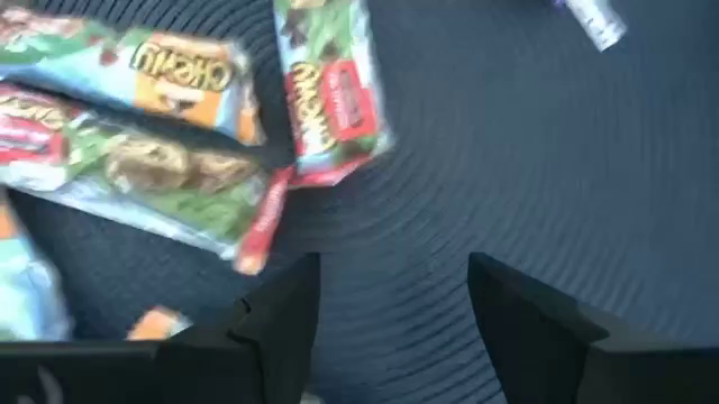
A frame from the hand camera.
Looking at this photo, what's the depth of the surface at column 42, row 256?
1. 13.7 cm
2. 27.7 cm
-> 1
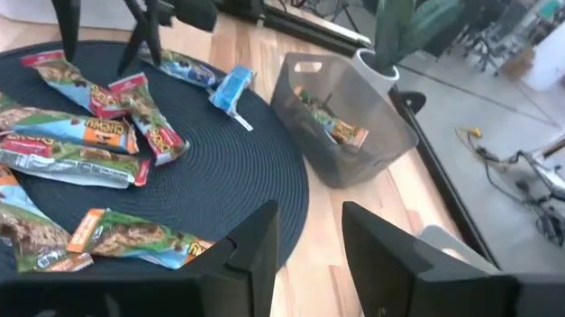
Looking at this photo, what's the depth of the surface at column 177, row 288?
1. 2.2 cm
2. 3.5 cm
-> 2
